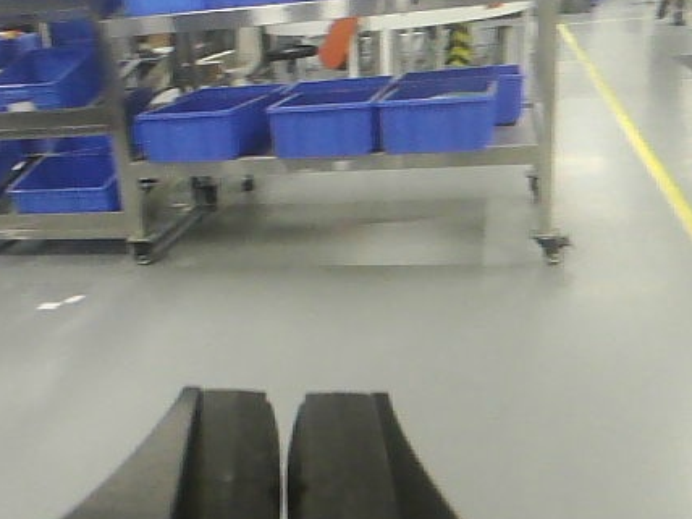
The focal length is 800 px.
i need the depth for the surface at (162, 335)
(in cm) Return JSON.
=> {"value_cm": 236.3}
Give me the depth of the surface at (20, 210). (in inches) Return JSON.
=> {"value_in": 117.1}
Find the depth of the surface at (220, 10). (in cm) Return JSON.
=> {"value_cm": 252.5}
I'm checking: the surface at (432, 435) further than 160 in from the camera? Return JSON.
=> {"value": false}
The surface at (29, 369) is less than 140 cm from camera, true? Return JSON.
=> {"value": false}
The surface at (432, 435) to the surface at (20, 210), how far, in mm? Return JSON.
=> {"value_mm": 1962}
